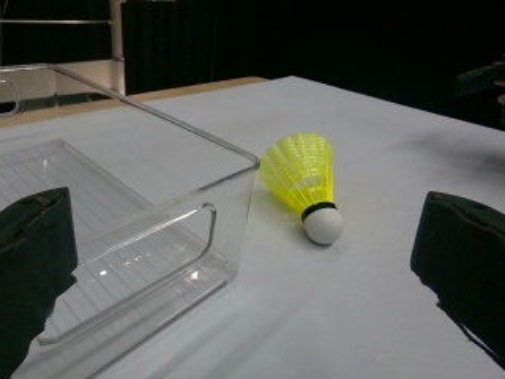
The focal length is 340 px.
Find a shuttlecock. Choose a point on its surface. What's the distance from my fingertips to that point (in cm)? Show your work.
Where the fingertips would meet: pixel (240, 212), depth ~ 11.4 cm
Shuttlecock: pixel (295, 177), depth ~ 26.1 cm
Ahead = object depth - fingertip depth = 26.1 - 11.4 = 14.7 cm
Right of the fingertips ~ 5.5 cm
Down from the fingertips ~ -1.7 cm
Total distance = sqrt(ahead**2 + right**2 + down**2) = sqrt(14.7**2 + 5.5**2 + (-1.7)**2) = 15.8 cm
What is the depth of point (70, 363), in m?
0.15
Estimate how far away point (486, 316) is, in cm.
6.9
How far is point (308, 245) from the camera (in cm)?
24.7
